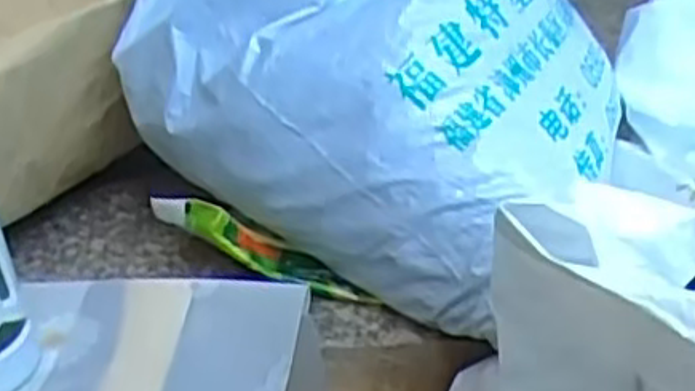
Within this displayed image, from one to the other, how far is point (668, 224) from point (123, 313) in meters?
0.323

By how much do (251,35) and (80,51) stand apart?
0.181 metres

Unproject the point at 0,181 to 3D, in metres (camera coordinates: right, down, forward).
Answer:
(-0.259, -0.010, 0.776)

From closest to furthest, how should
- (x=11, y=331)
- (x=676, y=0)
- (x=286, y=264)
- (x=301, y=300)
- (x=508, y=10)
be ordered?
1. (x=11, y=331)
2. (x=301, y=300)
3. (x=508, y=10)
4. (x=286, y=264)
5. (x=676, y=0)

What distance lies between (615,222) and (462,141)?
14.1cm

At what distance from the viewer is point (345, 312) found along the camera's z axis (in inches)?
29.27

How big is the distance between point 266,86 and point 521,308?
0.244 metres

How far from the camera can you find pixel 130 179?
0.935 meters

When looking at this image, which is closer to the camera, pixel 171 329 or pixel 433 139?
pixel 171 329

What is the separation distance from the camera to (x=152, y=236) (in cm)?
86.3

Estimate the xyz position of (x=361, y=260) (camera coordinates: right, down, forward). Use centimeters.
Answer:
(1.1, 4.7, 71.1)

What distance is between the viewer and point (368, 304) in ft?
2.434

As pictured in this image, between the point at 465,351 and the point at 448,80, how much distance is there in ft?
0.624

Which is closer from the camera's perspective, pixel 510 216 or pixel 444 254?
pixel 510 216

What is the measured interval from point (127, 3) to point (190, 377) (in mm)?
383

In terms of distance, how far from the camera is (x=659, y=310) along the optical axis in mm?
441

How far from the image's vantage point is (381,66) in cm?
66.5

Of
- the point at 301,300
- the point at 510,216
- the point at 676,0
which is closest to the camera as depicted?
the point at 510,216

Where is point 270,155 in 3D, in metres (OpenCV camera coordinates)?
(-0.052, -0.028, 0.704)

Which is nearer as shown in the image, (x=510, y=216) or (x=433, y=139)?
(x=510, y=216)

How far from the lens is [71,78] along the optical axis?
32.00 inches

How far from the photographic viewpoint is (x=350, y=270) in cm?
73.5

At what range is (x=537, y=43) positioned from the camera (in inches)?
27.41
